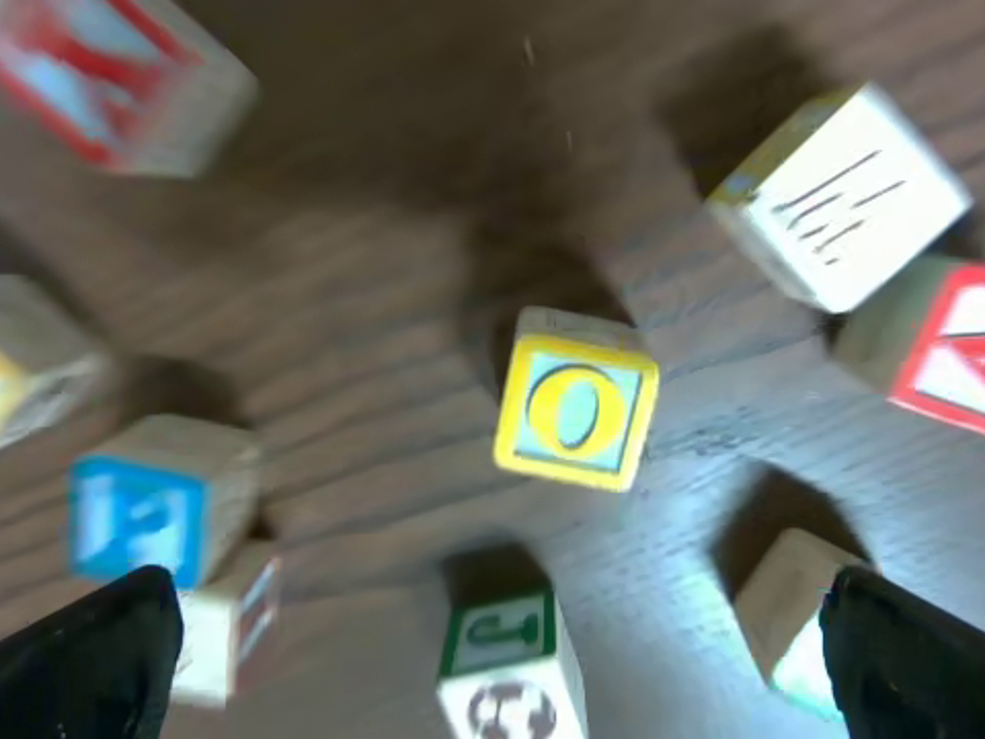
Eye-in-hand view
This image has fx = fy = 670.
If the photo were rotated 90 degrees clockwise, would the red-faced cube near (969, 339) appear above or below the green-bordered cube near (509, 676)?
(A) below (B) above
A
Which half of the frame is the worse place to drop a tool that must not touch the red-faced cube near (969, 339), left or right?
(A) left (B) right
B
